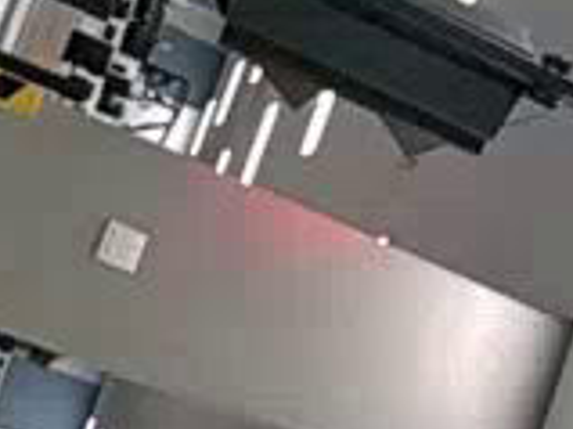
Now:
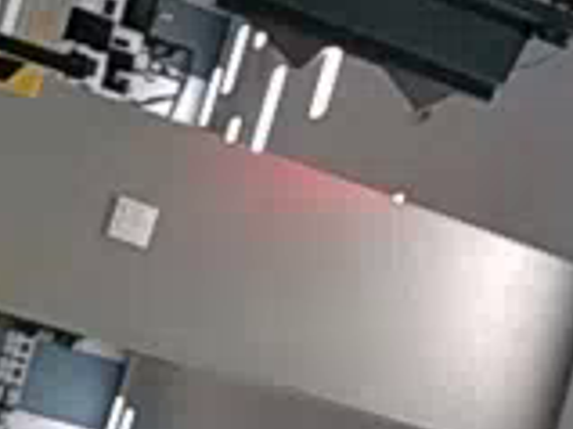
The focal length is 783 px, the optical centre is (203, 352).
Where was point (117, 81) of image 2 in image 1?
[111, 105]
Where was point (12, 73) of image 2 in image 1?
[12, 92]
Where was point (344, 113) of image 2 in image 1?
[332, 153]
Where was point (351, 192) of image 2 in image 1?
[337, 232]
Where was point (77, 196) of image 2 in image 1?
[68, 218]
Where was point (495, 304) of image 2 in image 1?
[472, 352]
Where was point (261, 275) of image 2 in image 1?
[245, 308]
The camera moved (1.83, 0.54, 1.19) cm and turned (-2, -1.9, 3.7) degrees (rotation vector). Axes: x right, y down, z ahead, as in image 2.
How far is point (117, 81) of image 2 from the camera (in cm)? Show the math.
In image 1: (111, 105)
Lens distortion: small
Corrected for the turn = (111, 105) rotated by (2, 1.9, -3.7) degrees = (120, 81)
Shift in x = 120 - 117 = 3 px, too small to triangulate
Estimated depth ~ 715.0 cm
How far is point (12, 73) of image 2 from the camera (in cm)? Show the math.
In image 1: (12, 92)
Lens distortion: small
Corrected for the turn = (12, 92) rotated by (2, 1.9, -3.7) degrees = (20, 76)
Shift in x = 20 - 12 = 8 px, too small to triangulate
Estimated depth ~ 220.1 cm
